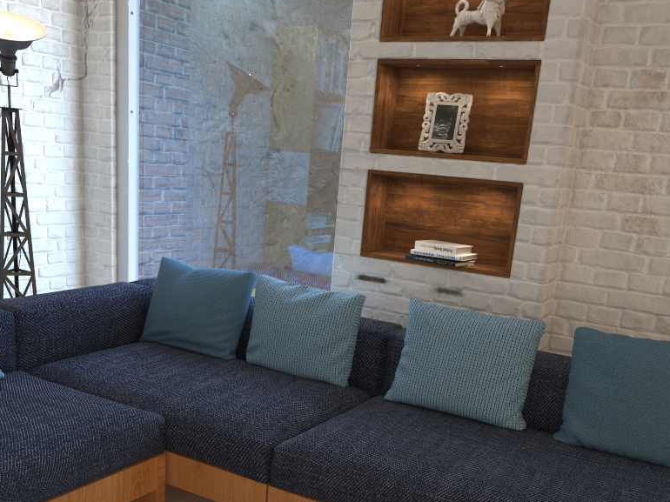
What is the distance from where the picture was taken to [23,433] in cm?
226

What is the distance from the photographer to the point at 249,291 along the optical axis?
11.0 feet

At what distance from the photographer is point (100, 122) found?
4398 millimetres

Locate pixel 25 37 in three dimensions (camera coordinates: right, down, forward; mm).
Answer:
(-1405, -949, 3645)

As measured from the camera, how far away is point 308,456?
2.36 m

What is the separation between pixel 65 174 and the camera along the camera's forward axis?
440 centimetres

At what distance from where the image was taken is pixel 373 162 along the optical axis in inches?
132

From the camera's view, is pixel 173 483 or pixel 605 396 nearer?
pixel 605 396

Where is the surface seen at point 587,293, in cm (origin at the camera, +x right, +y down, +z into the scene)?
(102, 18, 310)

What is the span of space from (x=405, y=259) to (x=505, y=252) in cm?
42

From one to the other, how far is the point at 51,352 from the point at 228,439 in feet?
3.49

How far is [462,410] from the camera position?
2.69 m

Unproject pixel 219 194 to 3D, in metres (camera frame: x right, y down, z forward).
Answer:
(-0.61, -0.29, 4.13)

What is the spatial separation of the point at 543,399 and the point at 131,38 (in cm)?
295

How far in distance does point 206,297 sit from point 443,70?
1.39 metres

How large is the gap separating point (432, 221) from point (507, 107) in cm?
55

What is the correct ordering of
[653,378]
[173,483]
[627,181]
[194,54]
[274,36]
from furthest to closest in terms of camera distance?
[194,54] > [274,36] > [627,181] > [173,483] > [653,378]

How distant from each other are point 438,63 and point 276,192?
44.4 inches

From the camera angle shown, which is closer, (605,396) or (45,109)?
(605,396)

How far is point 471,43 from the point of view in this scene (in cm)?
312

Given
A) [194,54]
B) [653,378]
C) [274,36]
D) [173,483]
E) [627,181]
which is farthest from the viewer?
[194,54]

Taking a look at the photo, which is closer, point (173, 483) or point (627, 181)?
point (173, 483)

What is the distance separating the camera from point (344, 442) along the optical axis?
2.41 meters
